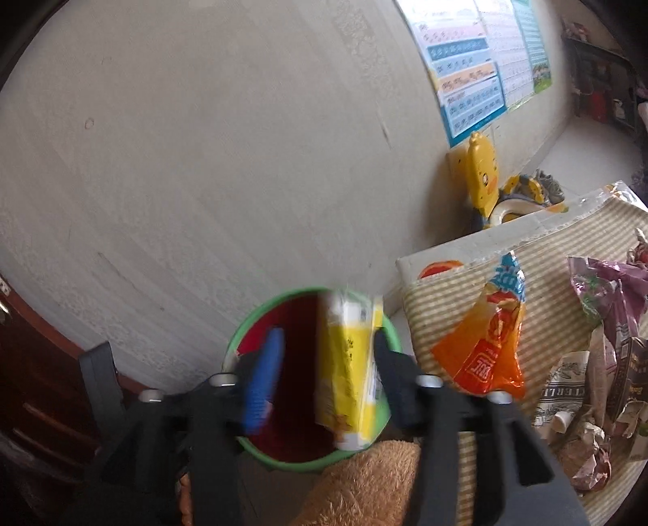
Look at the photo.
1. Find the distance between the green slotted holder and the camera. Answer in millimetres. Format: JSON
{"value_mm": null}
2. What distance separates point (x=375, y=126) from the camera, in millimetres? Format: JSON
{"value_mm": 439}
